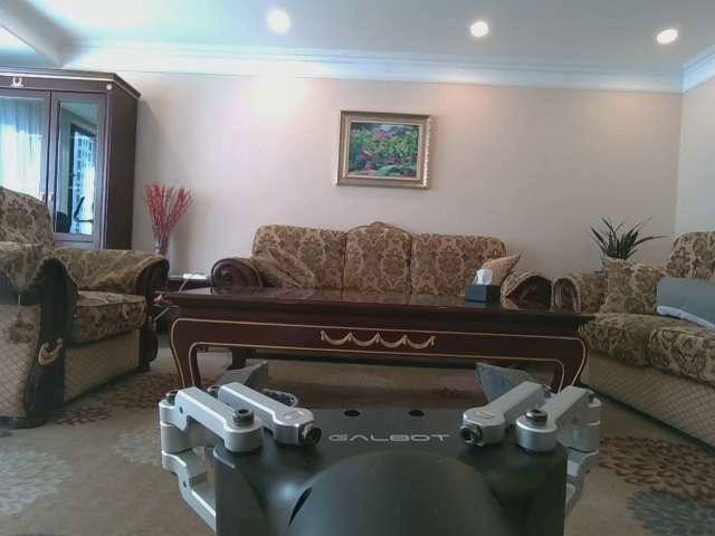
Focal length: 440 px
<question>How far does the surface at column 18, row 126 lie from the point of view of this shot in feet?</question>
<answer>11.4 feet</answer>
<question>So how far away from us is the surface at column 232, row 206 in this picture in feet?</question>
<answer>12.5 feet</answer>
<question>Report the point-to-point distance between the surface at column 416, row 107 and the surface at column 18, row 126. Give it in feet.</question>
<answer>10.7 feet</answer>
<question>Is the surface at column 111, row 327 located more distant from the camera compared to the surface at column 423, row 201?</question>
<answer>nope</answer>
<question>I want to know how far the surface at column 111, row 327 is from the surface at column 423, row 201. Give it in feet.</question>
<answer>8.7 feet</answer>
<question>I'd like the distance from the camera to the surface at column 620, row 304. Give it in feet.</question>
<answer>7.9 feet</answer>
